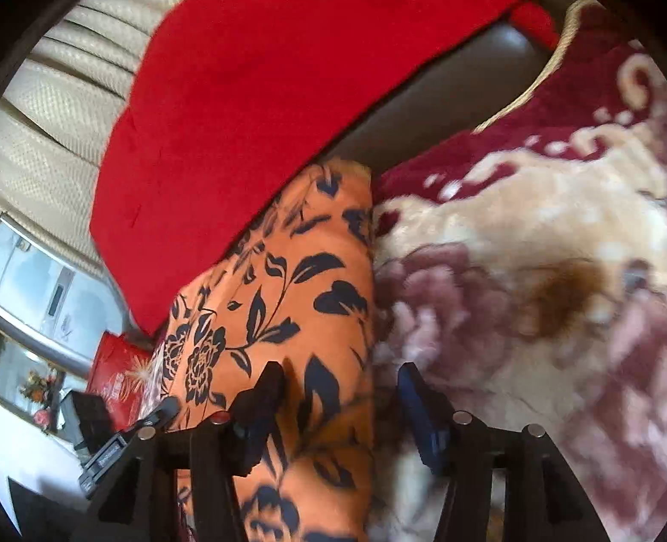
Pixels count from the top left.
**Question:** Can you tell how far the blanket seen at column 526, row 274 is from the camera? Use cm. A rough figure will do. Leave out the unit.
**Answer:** 11

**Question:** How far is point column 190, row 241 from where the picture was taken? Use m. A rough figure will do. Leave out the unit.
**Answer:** 0.46

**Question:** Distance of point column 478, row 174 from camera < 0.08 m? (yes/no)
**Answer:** No.

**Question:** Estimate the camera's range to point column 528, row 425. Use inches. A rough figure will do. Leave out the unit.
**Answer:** 2

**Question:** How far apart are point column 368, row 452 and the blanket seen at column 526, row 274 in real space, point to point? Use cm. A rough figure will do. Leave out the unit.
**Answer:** 11

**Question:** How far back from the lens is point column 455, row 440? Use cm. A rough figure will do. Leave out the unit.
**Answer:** 6

